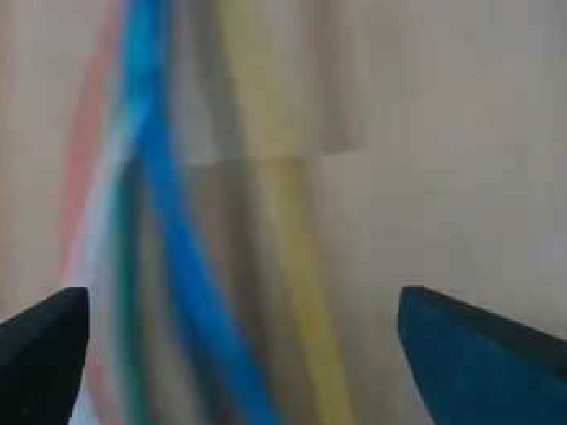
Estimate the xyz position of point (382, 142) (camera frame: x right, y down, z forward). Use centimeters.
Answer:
(2.3, -1.7, 13.2)

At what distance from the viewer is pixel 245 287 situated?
0.404 ft

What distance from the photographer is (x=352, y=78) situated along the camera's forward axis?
13.5cm

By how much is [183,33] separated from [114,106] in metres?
0.026

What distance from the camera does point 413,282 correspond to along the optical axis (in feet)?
0.416

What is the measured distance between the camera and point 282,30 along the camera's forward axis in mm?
136

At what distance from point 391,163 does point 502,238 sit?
0.030 metres

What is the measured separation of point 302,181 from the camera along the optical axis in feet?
0.423

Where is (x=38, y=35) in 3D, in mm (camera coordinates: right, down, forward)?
(-64, -47, 130)

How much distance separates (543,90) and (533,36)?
14 mm

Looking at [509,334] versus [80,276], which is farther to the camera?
[80,276]

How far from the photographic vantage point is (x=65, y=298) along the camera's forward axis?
0.092 meters

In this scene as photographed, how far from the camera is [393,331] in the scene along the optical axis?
0.407 ft

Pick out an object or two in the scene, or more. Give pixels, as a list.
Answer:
- cables (176, 222)

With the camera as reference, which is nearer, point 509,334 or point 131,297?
point 509,334

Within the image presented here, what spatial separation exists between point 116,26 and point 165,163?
0.130ft

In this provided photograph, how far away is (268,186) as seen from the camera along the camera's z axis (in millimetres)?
128
